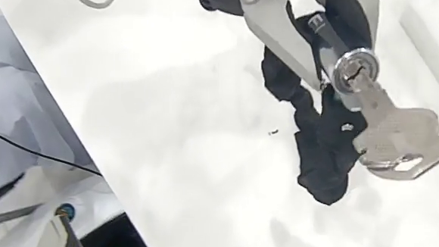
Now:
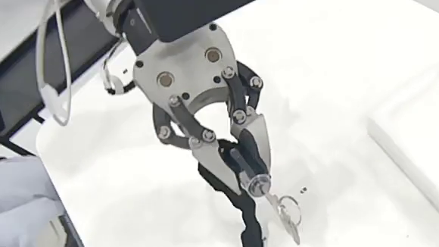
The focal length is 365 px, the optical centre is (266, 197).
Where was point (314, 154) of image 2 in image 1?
hidden
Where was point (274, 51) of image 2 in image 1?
out of view
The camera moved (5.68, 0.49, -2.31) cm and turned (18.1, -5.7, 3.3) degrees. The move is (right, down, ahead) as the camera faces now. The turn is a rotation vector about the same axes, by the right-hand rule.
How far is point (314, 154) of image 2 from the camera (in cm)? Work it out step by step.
Same point in image 1: hidden, so can't triangulate
Estimated depth: about 47.8 cm
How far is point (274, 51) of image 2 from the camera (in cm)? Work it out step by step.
Same point in image 1: out of view, so can't triangulate
Estimated depth: about 56.1 cm
